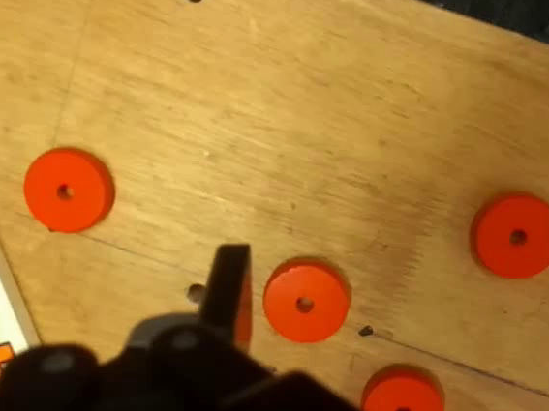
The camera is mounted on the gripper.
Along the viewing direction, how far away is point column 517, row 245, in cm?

29.2

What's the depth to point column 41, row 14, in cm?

30.0

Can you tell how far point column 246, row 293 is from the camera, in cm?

13.9

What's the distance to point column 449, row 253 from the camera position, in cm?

30.5

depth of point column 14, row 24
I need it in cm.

30.3

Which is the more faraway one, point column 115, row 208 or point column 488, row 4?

point column 488, row 4

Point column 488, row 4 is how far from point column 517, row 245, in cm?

91.1

